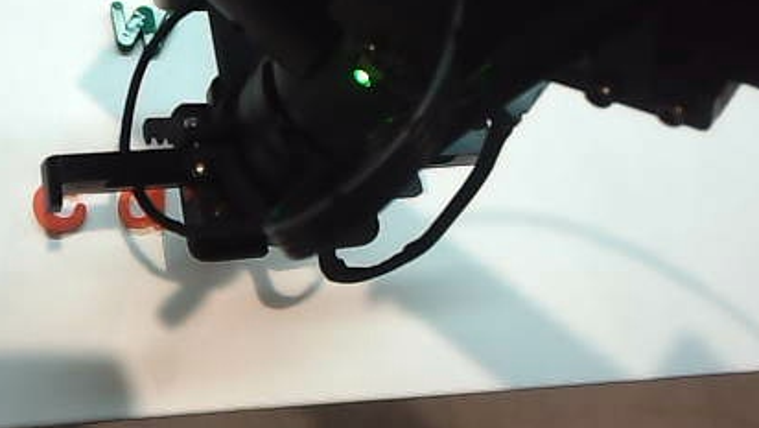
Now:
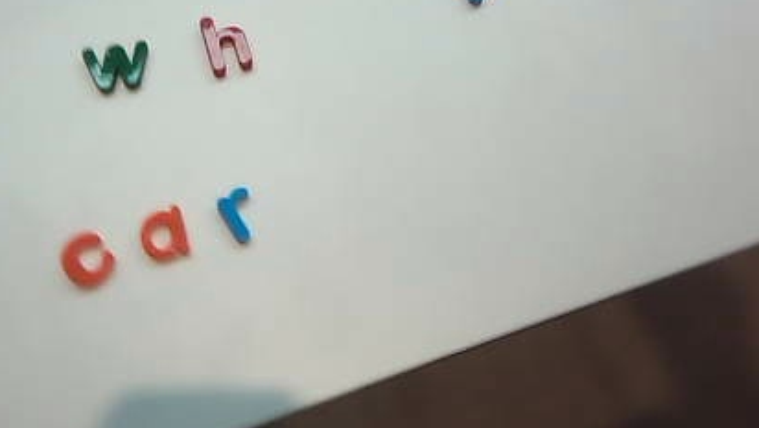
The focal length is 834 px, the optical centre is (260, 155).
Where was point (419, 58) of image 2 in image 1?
hidden
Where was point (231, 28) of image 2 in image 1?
hidden
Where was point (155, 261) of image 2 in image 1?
[128, 228]
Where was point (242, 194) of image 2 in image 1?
hidden
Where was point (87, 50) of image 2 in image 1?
[116, 2]
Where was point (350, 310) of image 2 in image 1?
[304, 330]
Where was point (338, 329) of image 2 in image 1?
[287, 344]
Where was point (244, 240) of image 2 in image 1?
hidden
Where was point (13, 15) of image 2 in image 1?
out of view
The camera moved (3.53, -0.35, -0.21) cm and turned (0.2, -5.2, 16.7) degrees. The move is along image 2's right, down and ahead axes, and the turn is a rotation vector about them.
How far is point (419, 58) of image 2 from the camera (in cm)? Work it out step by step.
Same point in image 1: hidden, so can't triangulate
Depth ~ 42.2 cm
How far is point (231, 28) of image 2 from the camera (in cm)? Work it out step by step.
Same point in image 1: hidden, so can't triangulate
Depth ~ 42.9 cm
